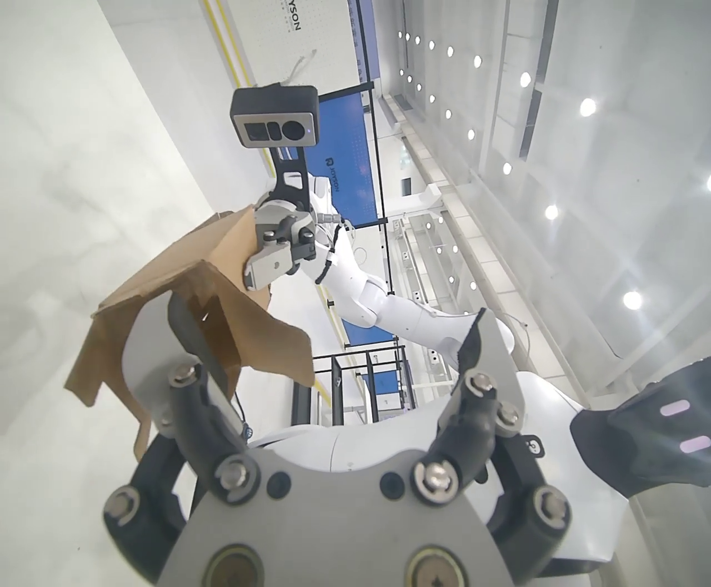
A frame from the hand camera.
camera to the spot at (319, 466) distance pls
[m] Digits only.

0.507

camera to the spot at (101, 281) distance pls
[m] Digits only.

0.316

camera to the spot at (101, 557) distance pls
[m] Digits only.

0.247

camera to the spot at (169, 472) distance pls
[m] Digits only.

0.069

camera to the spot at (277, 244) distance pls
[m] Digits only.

0.206

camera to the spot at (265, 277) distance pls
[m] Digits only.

0.186

